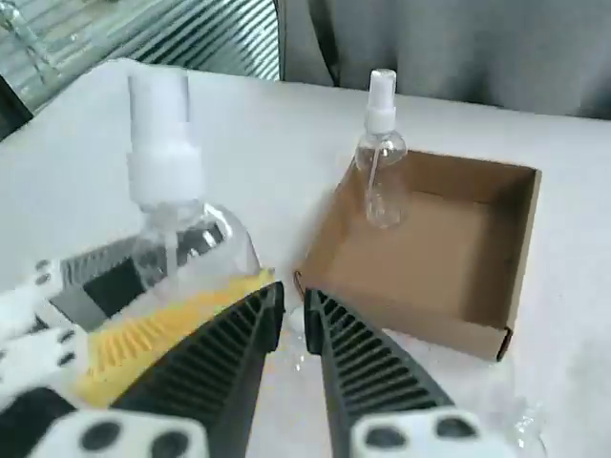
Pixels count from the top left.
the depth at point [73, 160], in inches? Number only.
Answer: 21.9
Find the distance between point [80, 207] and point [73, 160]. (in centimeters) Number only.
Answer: 9.6
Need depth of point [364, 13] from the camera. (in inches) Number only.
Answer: 18.6
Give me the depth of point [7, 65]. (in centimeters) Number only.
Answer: 69.1
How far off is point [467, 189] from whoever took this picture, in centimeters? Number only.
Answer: 38.7
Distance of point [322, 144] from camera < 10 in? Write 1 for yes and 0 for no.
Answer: 0
